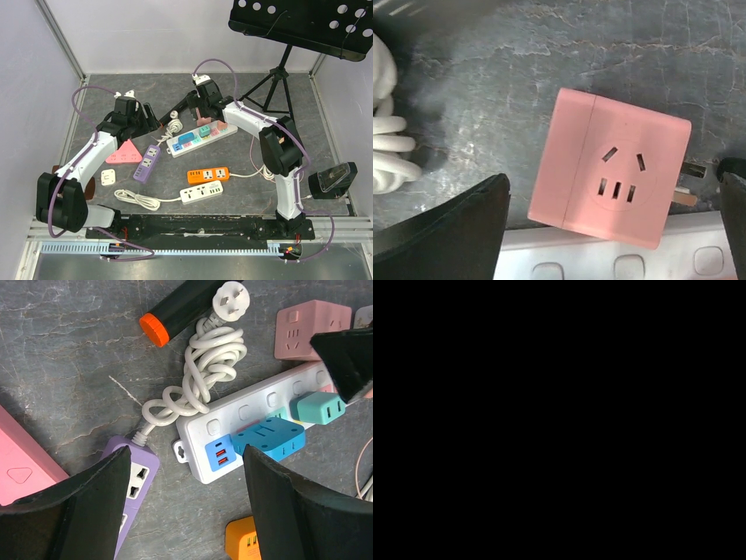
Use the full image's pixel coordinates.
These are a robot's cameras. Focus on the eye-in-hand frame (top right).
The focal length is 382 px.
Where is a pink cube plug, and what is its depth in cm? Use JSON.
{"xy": [611, 168], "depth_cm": 16.1}
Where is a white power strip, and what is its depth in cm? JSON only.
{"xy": [624, 265], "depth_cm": 19.5}
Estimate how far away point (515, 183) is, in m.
0.218
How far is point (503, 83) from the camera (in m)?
0.214
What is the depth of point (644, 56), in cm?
21.7
